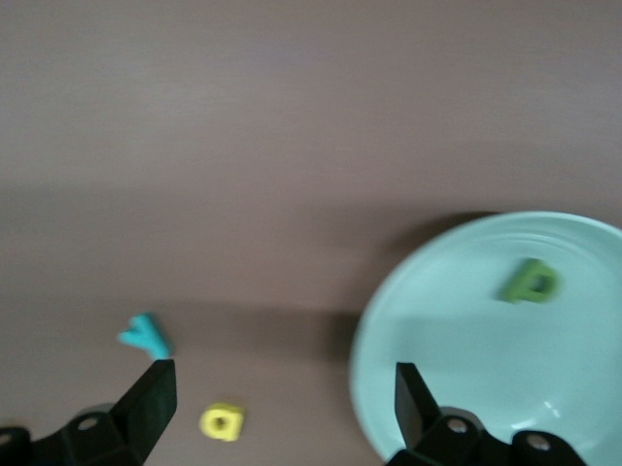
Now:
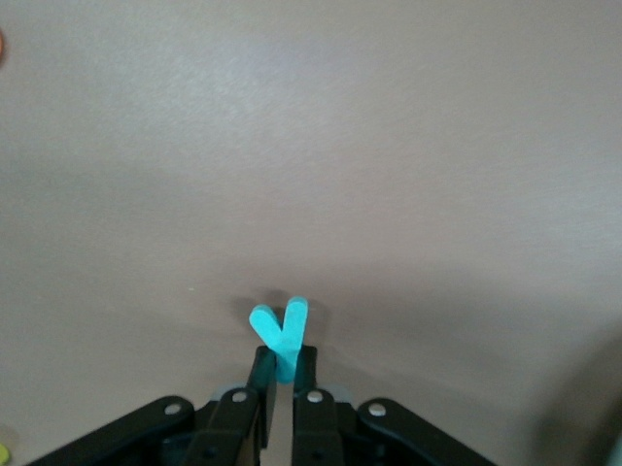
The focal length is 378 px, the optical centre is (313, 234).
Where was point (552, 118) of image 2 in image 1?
[268, 142]
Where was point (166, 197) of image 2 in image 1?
[48, 258]
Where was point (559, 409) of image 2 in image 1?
[335, 328]
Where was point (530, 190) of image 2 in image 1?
[270, 194]
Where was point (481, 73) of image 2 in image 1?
[212, 125]
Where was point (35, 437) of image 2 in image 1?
[27, 421]
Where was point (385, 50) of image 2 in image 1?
[146, 128]
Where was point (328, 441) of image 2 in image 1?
on the gripper
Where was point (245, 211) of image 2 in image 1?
[98, 254]
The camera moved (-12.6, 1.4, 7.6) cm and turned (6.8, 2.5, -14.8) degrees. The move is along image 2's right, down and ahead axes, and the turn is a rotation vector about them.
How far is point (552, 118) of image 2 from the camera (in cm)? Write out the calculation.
Match in image 1: (268, 142)
Lens distortion: small
Without the rotation = (268, 142) rotated by (-6.8, -2.5, 14.8) degrees = (271, 177)
Shift in x = 271 − 552 = -281 px
Pixels from centre = 271 − 313 = -42 px
Depth = (focal length × move right − pixels from centre × move ahead) ÷ shift = (378 × (-12.6) − (-42) × 7.6) ÷ (-281) = (-4762.8 − (-319.2)) ÷ (-281) = -4443.6 ÷ (-281) = 15.8 cm
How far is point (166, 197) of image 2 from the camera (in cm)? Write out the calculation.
Match in image 1: (48, 258)
Lens distortion: small
Without the rotation = (48, 258) rotated by (-6.8, -2.5, 14.8) degrees = (19, 231)
Shift in x = 19 − 166 = -147 px
Pixels from centre = 19 − 313 = -294 px
Depth = (focal length × move right − pixels from centre × move ahead) ÷ shift = (378 × (-12.6) − (-294) × 7.6) ÷ (-147) = (-4762.8 − (-2234.4)) ÷ (-147) = -2528.4 ÷ (-147) = 17.2 cm
